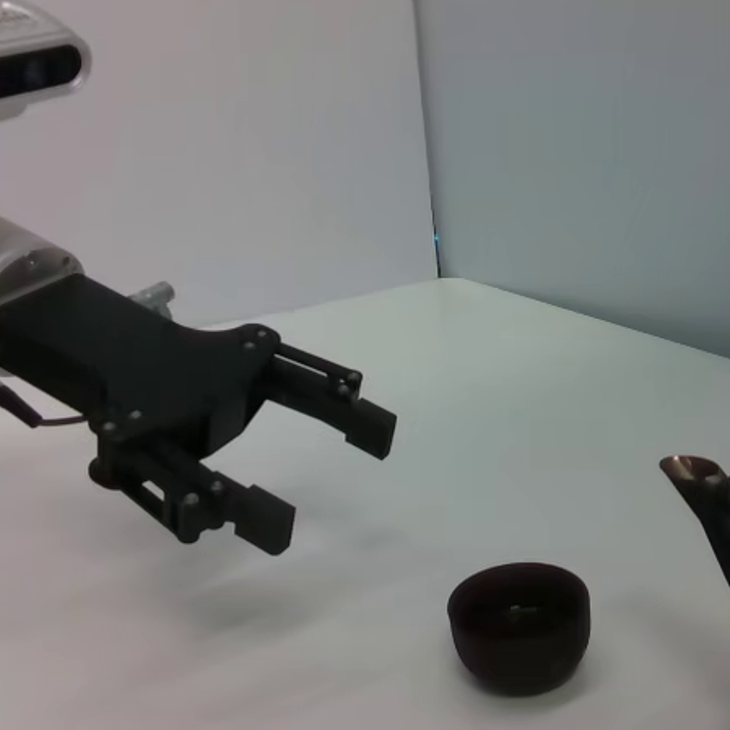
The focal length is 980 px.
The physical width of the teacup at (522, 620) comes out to 4.9 cm.
